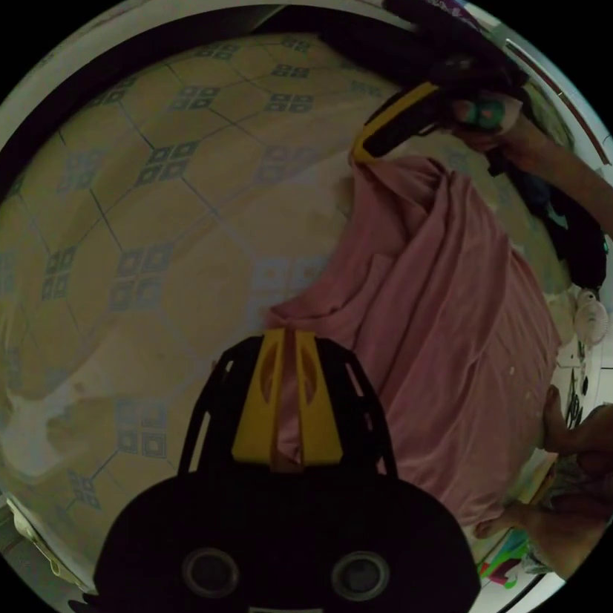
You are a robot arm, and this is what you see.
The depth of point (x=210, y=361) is 6.7 inches.
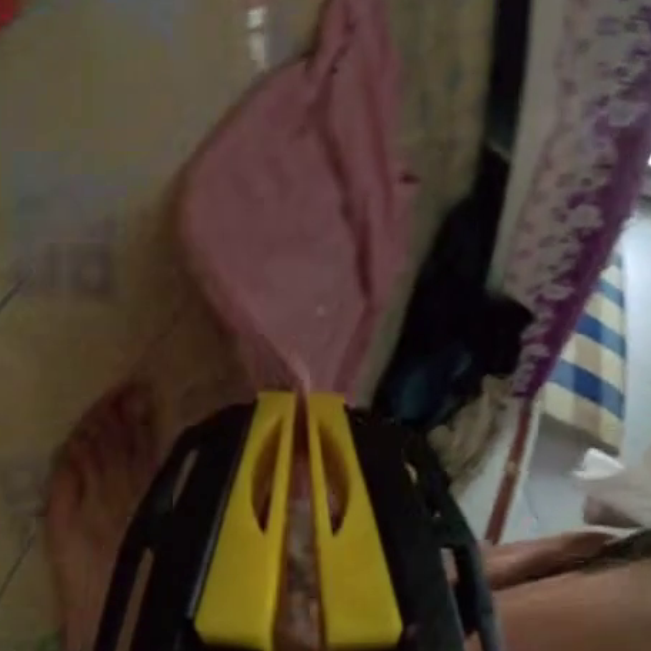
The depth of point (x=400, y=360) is 42.1 inches.
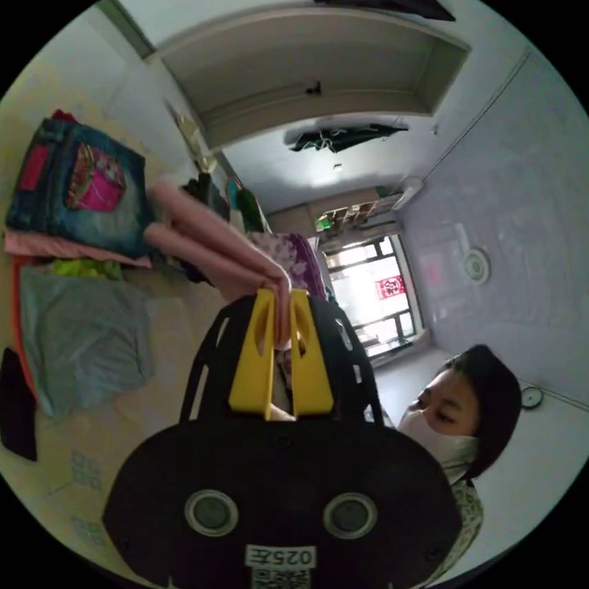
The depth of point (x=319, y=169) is 82.0 inches.
